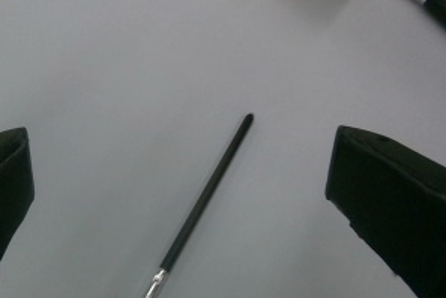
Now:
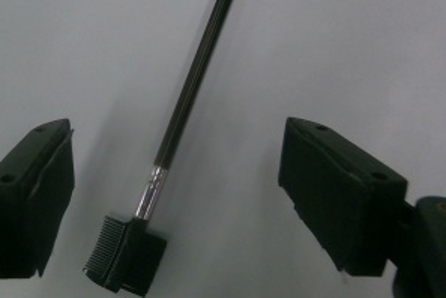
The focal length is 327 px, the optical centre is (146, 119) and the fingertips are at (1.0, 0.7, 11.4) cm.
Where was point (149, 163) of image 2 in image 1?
[155, 267]
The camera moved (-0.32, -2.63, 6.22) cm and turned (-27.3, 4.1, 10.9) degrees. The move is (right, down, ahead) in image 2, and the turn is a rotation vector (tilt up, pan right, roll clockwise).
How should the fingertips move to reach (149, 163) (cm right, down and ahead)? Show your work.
In image 1: (155, 267)
Lens distortion: small
Without the rotation = (155, 267) rotated by (27.3, -4.1, -10.9) degrees = (143, 101)
Shift in y = 101 − 163 = -62 px
Pixels from centre = 101 − 119 = -18 px
Depth = (focal length × move down − pixels from centre × move ahead) ÷ shift = (327 × (-2.63) − (-18) × 6.22) ÷ (-62) = (-860.01 − (-111.96)) ÷ (-62) = -748.05 ÷ (-62) = 12.1 cm
Right of the camera = (x − centre x) × depth ÷ focal length = (149 − 146) × 12.1 ÷ 327 = 0.1 cm
Down from the camera = (y − centre y) × depth ÷ focal length = (163 − 119) × 12.1 ÷ 327 = 1.6 cm
Offset = (right, down, depth) − fingertips = (0.1, 1.6, 12.1) − (1.0, 0.7, 11.4) = (-0.9, 0.9, 0.7) cm
Would the fingertips close on that exact spot? maybe
